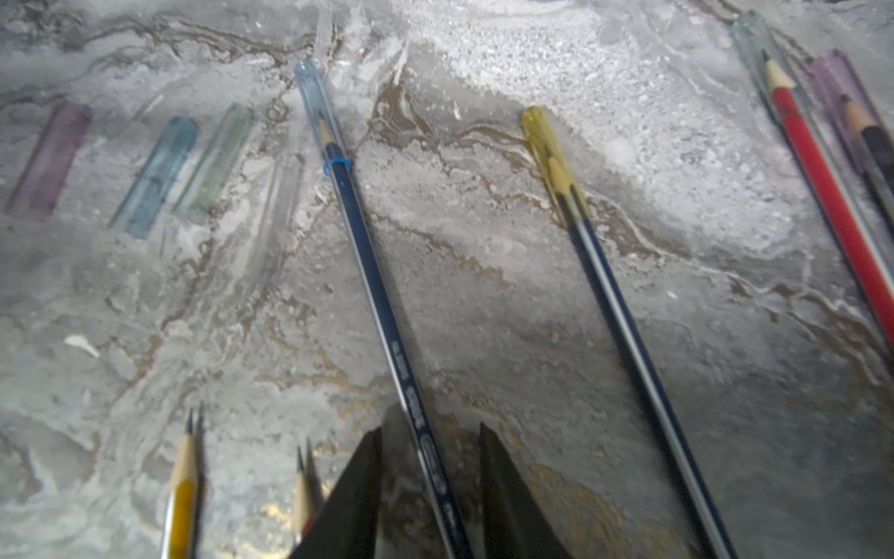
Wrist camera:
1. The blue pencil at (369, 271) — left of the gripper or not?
Yes
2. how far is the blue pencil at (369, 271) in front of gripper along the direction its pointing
36 mm
